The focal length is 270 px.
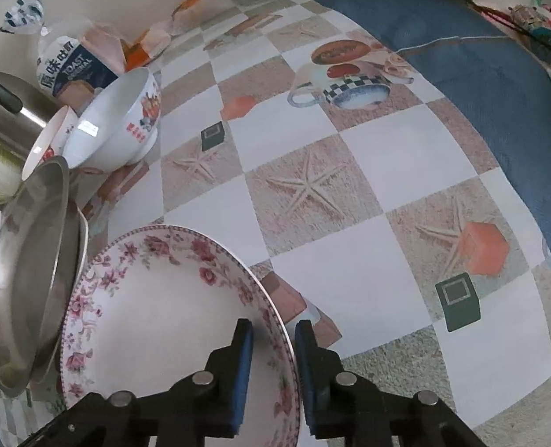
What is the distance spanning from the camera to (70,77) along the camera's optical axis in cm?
28.1

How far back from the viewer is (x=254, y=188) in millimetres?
166

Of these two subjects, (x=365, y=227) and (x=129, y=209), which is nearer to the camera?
(x=365, y=227)

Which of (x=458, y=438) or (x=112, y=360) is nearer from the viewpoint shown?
(x=458, y=438)

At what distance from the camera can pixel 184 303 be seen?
5.65 inches

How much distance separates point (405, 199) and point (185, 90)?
0.769 ft

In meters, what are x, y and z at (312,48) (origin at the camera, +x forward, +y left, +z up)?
(0.210, -0.034, 0.163)

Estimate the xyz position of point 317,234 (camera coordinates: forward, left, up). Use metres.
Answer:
(0.142, -0.022, -0.006)

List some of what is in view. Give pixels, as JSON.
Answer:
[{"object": "steel kettle", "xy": [1, 113]}, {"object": "smaller bowl", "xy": [50, 139]}, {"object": "blue cloth", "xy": [486, 69]}, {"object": "large steel plate", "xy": [28, 271]}, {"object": "toast bag", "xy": [68, 64]}]

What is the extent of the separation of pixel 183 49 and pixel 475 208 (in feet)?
1.234

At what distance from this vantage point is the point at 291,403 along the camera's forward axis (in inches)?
3.42

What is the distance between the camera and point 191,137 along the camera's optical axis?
20.9 cm

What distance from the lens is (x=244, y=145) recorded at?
7.24 inches

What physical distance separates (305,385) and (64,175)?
21.8 centimetres

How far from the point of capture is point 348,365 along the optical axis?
11.1 cm

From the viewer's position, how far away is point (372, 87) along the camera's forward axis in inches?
6.69

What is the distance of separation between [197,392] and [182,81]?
294mm

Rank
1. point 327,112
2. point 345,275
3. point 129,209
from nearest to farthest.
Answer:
point 345,275
point 327,112
point 129,209
